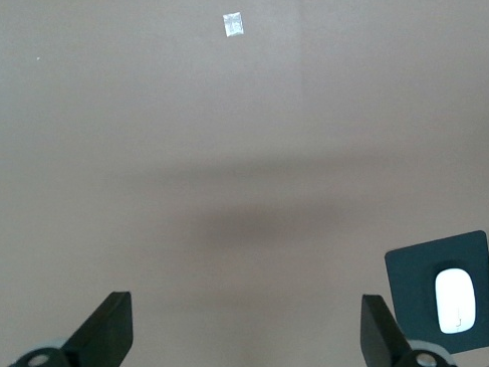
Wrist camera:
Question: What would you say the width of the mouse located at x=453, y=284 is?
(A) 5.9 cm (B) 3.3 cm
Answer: A

